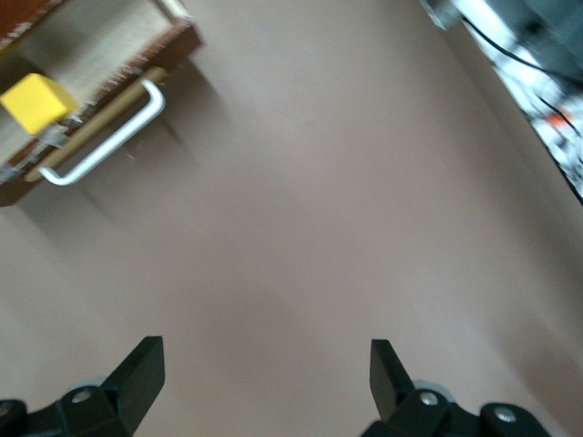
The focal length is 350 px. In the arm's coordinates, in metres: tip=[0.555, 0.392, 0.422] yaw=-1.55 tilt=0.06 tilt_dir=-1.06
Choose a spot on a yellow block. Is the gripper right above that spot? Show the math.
Yellow block: pixel (36, 102)
Where the gripper would land: (270, 233)
Error right in the image ~ -0.252 m
Error up in the image ~ 0.172 m
Image right, in the arm's axes = (cos(yaw), sin(yaw)) = (cos(-1.55), sin(-1.55)) = (0.021, -1.000)
Image up, in the arm's axes = (-sin(yaw), cos(yaw)) = (1.000, 0.021)
Move = error right * image right + error up * image up = -0.252 * (0.021, -1.000) + 0.172 * (1.000, 0.021) = (0.167, 0.256) m
New position = tip + move = (0.555, 0.392) + (0.167, 0.256) = (0.722, 0.648) m
Length of the move = sqrt(0.167**2 + 0.256**2) = 0.306 m
Lined up (within 0.02 m)? 0.306 >= 0.02, so no
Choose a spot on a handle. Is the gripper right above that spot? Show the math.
Handle: pixel (105, 147)
Where the gripper would land: (270, 233)
Error right in the image ~ -0.194 m
Error up in the image ~ 0.127 m
Image right, in the arm's axes = (cos(yaw), sin(yaw)) = (cos(-1.55), sin(-1.55)) = (0.021, -1.000)
Image up, in the arm's axes = (-sin(yaw), cos(yaw)) = (1.000, 0.021)
Move = error right * image right + error up * image up = -0.194 * (0.021, -1.000) + 0.127 * (1.000, 0.021) = (0.123, 0.197) m
New position = tip + move = (0.555, 0.392) + (0.123, 0.197) = (0.678, 0.589) m
Length of the move = sqrt(0.123**2 + 0.197**2) = 0.232 m
Lined up (within 0.02 m)? 0.232 >= 0.02, so no
